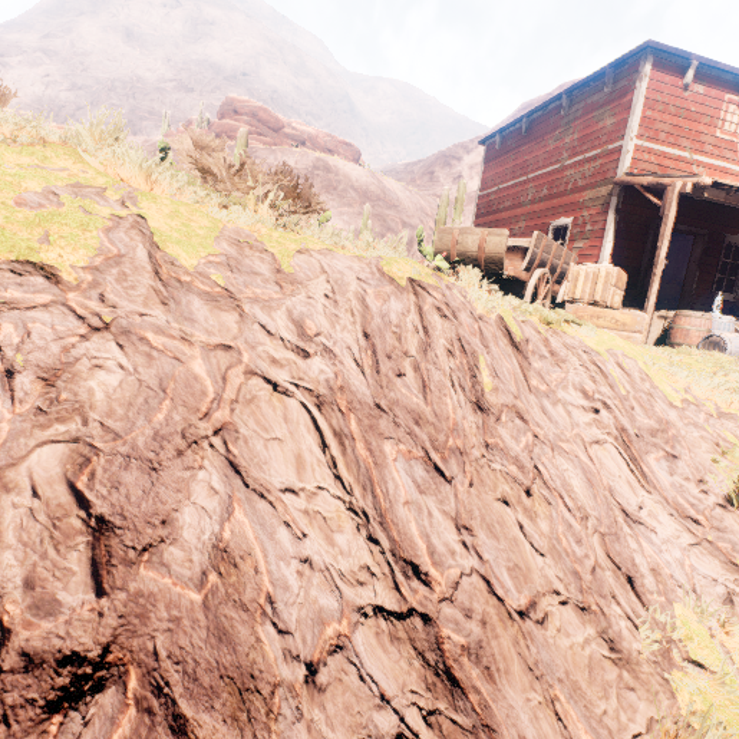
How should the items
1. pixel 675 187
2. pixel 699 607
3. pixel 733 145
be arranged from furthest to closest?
pixel 733 145, pixel 675 187, pixel 699 607

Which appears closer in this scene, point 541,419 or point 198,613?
point 198,613

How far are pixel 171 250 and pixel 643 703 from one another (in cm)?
342

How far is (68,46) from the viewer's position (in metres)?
70.7

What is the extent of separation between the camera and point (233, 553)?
1364 mm

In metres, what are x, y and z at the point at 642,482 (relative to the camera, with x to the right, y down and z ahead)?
(2.26, 0.94, 3.91)

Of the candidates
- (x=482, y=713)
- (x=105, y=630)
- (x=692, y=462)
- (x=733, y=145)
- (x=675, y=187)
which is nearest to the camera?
(x=105, y=630)

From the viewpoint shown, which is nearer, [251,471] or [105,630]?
[105,630]

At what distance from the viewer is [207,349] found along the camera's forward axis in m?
1.99

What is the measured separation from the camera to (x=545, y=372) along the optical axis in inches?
172

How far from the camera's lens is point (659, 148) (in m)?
11.5

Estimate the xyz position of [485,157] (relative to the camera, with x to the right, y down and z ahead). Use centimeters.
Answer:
(468, -863, 1852)

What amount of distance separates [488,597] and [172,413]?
1734 mm

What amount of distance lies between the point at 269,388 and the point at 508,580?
162 centimetres

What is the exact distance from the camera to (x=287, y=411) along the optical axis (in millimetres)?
2129

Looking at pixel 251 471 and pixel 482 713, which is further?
pixel 482 713

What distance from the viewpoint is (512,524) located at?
2846 millimetres

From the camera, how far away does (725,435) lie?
195 inches

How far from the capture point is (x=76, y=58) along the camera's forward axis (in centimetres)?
6941

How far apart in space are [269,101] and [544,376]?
278 feet

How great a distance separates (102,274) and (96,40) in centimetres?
9825

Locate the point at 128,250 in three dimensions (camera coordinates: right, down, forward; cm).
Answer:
(-118, -59, 220)

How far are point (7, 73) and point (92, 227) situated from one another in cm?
9341
